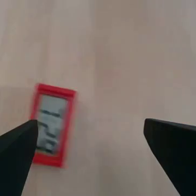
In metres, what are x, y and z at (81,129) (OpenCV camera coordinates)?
(-0.015, 0.028, 0.154)

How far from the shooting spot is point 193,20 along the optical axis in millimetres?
239

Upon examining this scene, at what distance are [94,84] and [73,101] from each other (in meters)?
0.035

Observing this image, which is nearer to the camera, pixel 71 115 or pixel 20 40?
pixel 71 115

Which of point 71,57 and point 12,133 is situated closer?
point 12,133

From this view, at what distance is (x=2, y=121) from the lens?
140mm

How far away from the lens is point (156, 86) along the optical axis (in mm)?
189

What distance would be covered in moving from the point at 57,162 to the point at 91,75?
0.088 m

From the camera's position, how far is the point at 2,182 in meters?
0.063

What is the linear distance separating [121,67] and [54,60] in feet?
0.228

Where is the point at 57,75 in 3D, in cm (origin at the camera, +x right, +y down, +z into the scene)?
(-3.9, -2.2, 16.7)

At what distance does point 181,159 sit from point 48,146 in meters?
0.089

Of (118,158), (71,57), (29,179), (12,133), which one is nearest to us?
(12,133)

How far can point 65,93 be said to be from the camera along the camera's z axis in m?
0.147

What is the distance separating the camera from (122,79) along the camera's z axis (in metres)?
0.182

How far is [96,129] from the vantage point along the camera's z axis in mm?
157

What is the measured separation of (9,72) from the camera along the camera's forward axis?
0.514 feet
